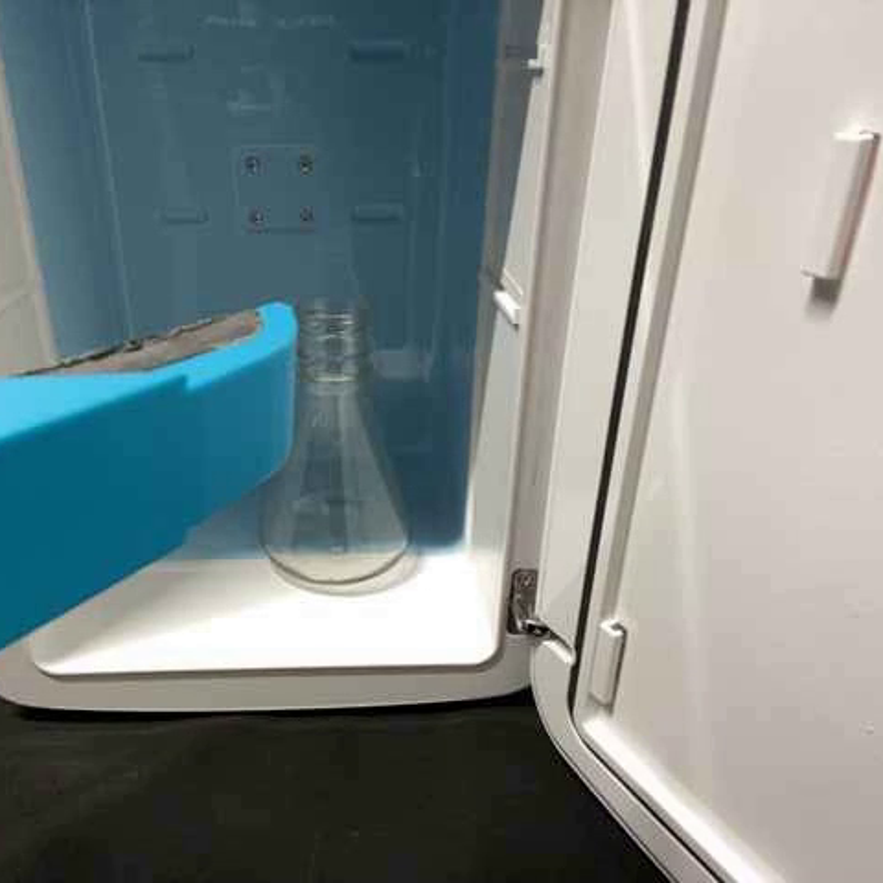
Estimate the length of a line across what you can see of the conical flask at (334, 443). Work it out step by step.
Physical size ~ 15.1 cm
Edges: (334, 306), (334, 593)
Apparent size = 593 - 306 = 287 px
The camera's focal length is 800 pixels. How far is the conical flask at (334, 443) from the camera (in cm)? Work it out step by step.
Depth = focal length * physical size / apparent size = 800 * 15.1 / 287 = 42.1 cm
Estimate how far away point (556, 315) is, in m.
0.308
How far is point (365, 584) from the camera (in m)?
0.428
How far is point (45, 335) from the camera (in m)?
0.362
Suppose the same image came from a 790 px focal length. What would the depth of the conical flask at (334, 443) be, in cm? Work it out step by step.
Depth = focal length * physical size / apparent size = 790 * 15.1 / 287 = 41.6 cm
